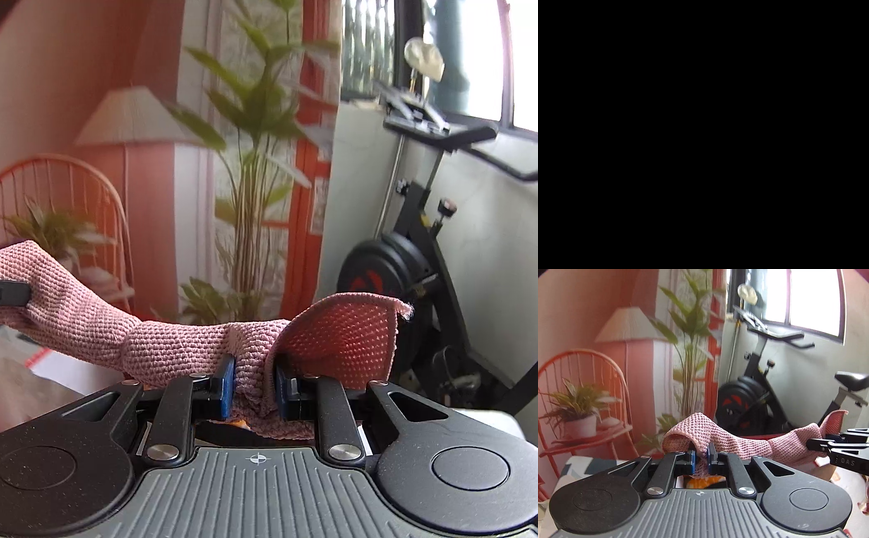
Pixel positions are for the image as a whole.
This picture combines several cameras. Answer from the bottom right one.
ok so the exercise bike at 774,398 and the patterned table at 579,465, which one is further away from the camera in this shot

the exercise bike

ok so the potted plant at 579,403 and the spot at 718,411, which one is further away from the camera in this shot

the spot at 718,411

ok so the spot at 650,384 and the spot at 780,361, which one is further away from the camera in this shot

the spot at 780,361

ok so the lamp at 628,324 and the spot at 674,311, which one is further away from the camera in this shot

the spot at 674,311

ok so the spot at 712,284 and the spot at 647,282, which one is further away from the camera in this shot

the spot at 712,284

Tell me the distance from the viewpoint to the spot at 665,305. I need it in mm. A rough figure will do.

495 millimetres

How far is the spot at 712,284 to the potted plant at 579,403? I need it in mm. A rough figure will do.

783 millimetres

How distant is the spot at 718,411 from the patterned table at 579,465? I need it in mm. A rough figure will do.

1073 millimetres

